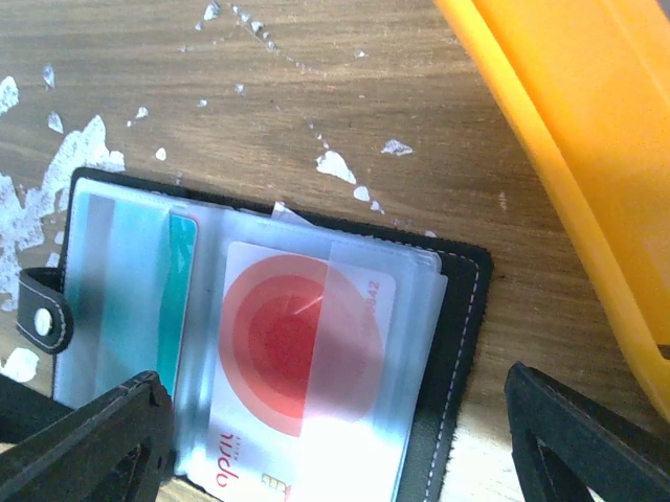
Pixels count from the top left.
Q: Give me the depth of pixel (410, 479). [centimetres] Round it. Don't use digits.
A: Twelve centimetres.
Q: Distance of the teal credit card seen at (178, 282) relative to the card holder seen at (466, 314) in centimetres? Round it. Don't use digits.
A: Nine centimetres.
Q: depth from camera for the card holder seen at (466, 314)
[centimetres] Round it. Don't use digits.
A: Eleven centimetres.
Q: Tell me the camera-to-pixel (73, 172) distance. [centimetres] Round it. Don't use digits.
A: Sixteen centimetres.
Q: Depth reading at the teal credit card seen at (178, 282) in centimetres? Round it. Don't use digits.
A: Thirteen centimetres.
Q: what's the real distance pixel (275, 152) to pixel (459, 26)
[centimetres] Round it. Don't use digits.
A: Seven centimetres.
